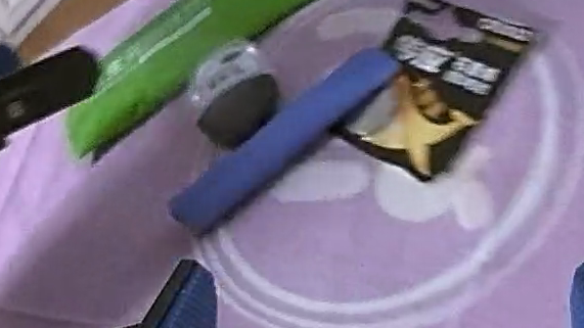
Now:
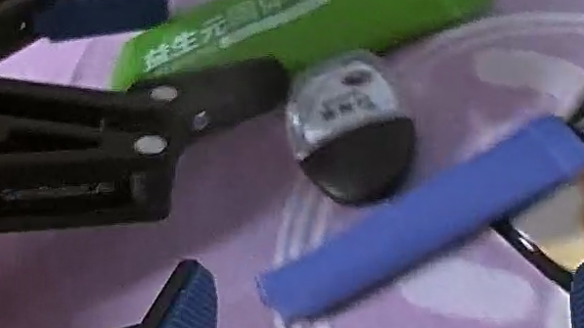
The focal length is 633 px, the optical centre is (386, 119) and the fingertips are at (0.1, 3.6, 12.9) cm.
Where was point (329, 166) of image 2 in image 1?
[216, 121]
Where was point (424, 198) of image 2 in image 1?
[282, 124]
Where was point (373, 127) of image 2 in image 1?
[243, 84]
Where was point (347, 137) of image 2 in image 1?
[225, 96]
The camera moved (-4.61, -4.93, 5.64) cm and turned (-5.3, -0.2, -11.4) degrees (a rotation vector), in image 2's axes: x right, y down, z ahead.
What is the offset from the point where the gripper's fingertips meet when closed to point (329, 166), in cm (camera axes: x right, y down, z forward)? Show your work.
Match in image 1: (216, 121)
Lens distortion: small
Corrected for the turn = (216, 121) rotated by (5.3, 0.2, 11.4) degrees = (226, 29)
Disparity in y = 29 - 166 = -137 px
Pixels from centre = 29 - 119 = -90 px
Depth = (focal length * move down - pixels from centre * move ahead) / disparity = (633 * (-4.93) - (-90) * 5.64) / (-137) = (-3120.69 - (-507.6)) / (-137) = -2613.09 / (-137) = 19.1 cm
Right of the camera = (x - centre x) * depth / focal length = (329 - 386) * 19.1 / 633 = -1.7 cm
Down from the camera = (y - centre y) * depth / focal length = (166 - 119) * 19.1 / 633 = 1.4 cm
From the fingertips = (right, down, depth) - fingertips = (-1.7, 1.4, 19.1) - (0.1, 3.6, 12.9) = (-1.8, -2.2, 6.2) cm
If I closed now, would that point be between the fingertips? no
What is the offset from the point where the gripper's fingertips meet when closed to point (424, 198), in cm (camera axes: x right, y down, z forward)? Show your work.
Match in image 1: (282, 124)
Lens distortion: small
Corrected for the turn = (282, 124) rotated by (5.3, 0.2, 11.4) degrees = (291, 45)
Disparity in y = 45 - 198 = -153 px
Pixels from centre = 45 - 119 = -74 px
Depth = (focal length * move down - pixels from centre * move ahead) / disparity = (633 * (-4.93) - (-74) * 5.64) / (-153) = (-3120.69 - (-417.36)) / (-153) = -2703.33 / (-153) = 17.7 cm
Right of the camera = (x - centre x) * depth / focal length = (424 - 386) * 17.7 / 633 = 1.1 cm
Down from the camera = (y - centre y) * depth / focal length = (198 - 119) * 17.7 / 633 = 2.2 cm
From the fingertips = (right, down, depth) - fingertips = (1.1, 2.2, 17.7) - (0.1, 3.6, 12.9) = (1.0, -1.4, 4.8) cm
If I closed now, would that point be between the fingertips? no
